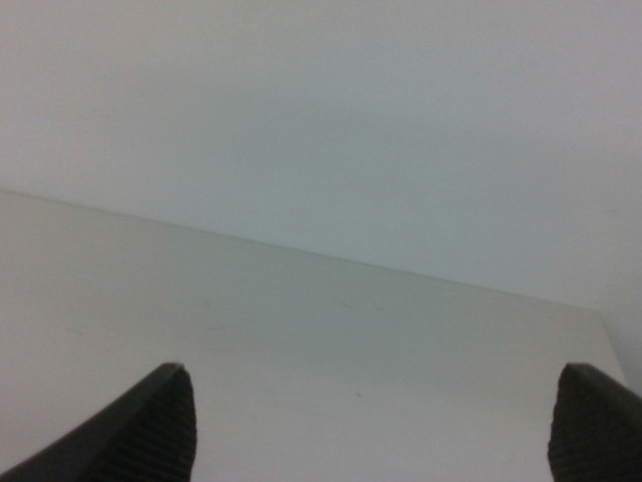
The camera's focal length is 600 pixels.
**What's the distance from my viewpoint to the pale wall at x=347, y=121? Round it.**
59 cm.

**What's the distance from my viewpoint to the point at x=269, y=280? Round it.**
61 cm.

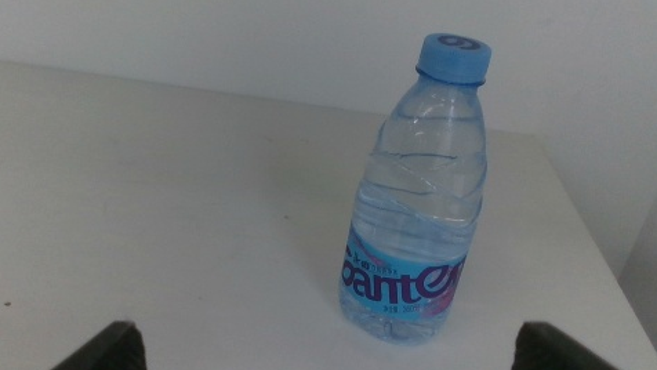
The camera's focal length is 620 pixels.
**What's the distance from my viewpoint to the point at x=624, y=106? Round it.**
63 cm.

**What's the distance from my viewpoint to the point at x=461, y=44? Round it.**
28 cm.

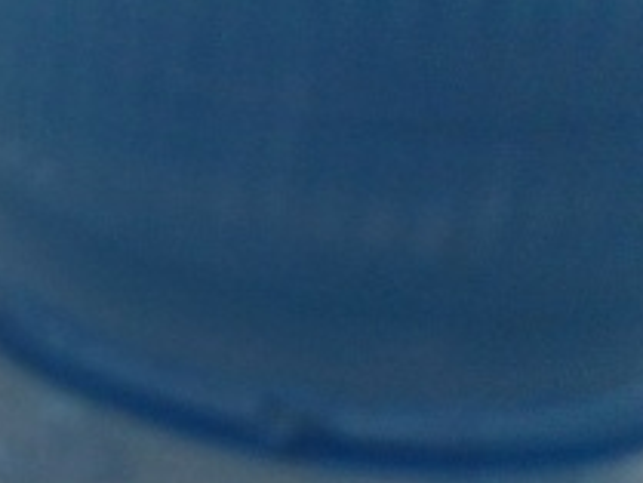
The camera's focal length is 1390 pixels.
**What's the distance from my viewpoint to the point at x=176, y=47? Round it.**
39 cm.

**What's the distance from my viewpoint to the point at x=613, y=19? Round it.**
33 cm.

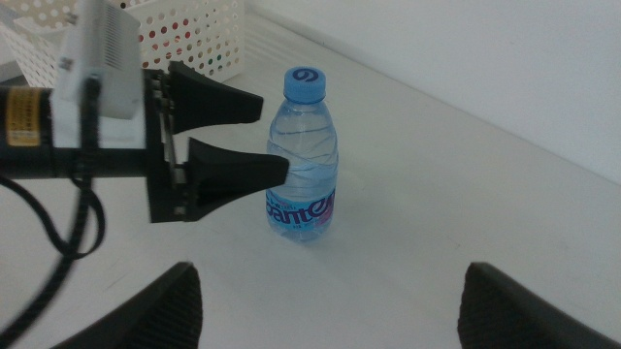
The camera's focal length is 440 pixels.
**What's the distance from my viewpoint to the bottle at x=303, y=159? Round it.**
34 cm.

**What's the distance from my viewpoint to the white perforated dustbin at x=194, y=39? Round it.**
55 cm.

